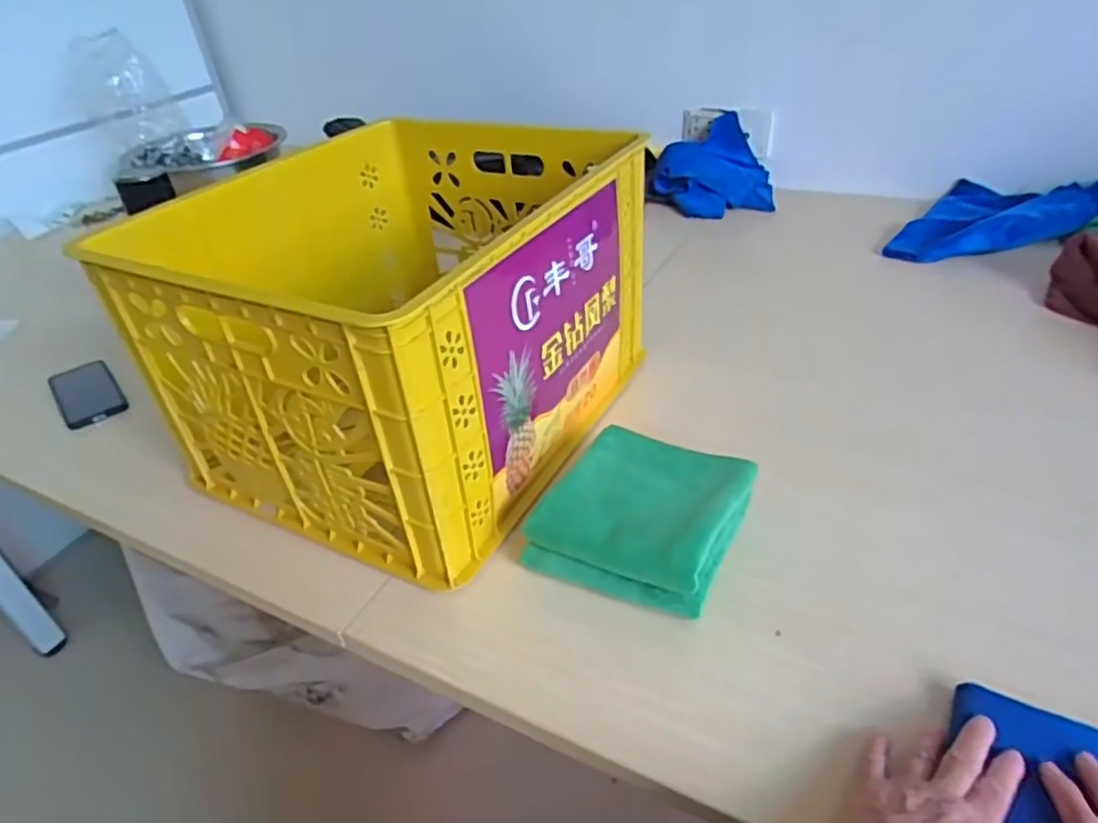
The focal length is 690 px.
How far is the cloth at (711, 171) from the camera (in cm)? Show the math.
Endpoints: (647, 184), (772, 185)
Real size ~ 26.1 cm
Apparent size = sqrt((772 - 647)**2 + (185 - 184)**2) = 125 px
Distance = focal length * real size / apparent size = 690 * 26.1 / 125 = 144.1 cm
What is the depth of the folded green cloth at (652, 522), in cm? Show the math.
Endpoints: (541, 496), (728, 549)
Real size ~ 18.2 cm
Apparent size = sqrt((728 - 541)**2 + (549 - 496)**2) = 194 px
Distance = focal length * real size / apparent size = 690 * 18.2 / 194 = 64.7 cm
